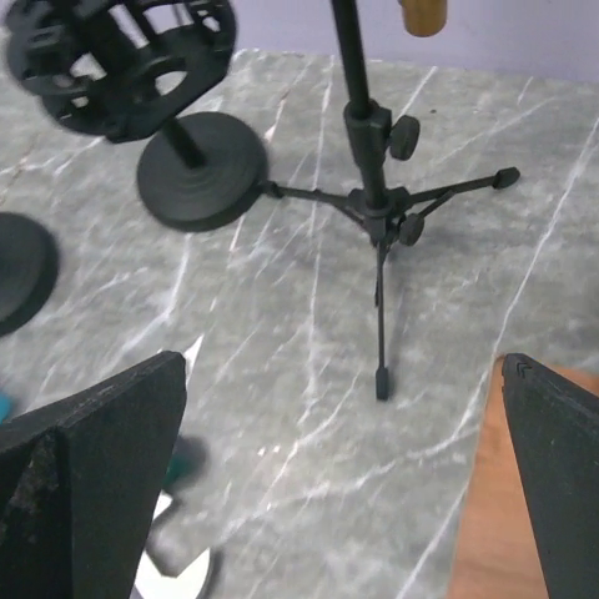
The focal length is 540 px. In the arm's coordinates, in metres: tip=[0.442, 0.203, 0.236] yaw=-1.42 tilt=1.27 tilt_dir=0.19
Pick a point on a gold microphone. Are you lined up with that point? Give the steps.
Gold microphone: pixel (419, 28)
Where the gripper would land, going straight down: (400, 457)
Error right in the picture ≈ 0.027 m
Error up in the picture ≈ 0.209 m
Picture right, in the arm's axes = (cos(yaw), sin(yaw)) = (cos(-1.42), sin(-1.42)) = (0.150, -0.989)
Picture up, in the arm's axes = (-sin(yaw), cos(yaw)) = (0.989, 0.150)
Move = error right · picture right + error up · picture up = 0.027 · (0.150, -0.989) + 0.209 · (0.989, 0.150) = (0.211, 0.005) m
Goal = tip + move = (0.442, 0.203) + (0.211, 0.005) = (0.653, 0.208) m
Length of the move = √(0.211² + 0.005²) = 0.211 m
Lined up (within 0.02 m)? 0.211 ≥ 0.02, so no
